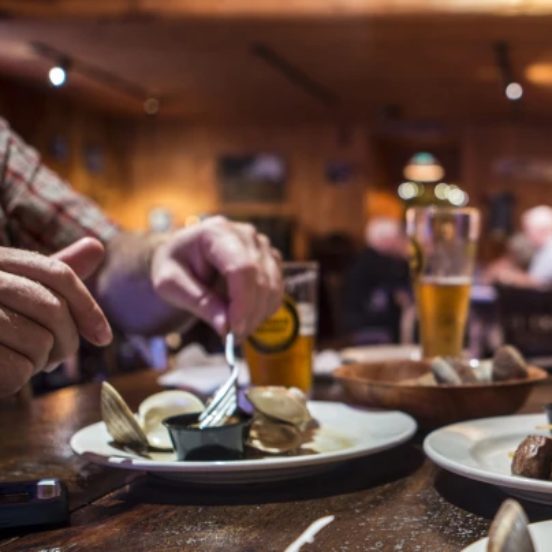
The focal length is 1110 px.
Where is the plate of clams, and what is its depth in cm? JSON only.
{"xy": [239, 440], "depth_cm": 77.9}
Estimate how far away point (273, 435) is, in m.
0.83
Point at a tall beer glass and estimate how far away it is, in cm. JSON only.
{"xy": [443, 273], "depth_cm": 119.9}
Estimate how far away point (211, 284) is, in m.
1.05
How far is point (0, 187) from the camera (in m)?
1.31
